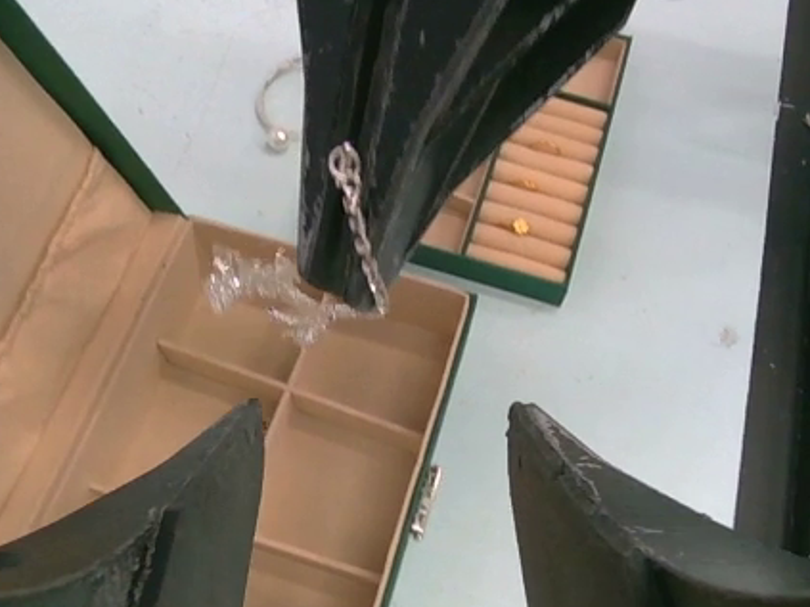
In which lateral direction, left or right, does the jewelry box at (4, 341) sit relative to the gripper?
left
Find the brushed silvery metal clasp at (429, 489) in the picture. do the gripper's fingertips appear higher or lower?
Higher
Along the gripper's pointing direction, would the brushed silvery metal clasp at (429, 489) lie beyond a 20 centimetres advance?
No
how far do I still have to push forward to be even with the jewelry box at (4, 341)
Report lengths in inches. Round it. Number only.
5
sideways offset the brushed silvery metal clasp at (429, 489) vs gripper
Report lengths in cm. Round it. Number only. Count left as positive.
-2
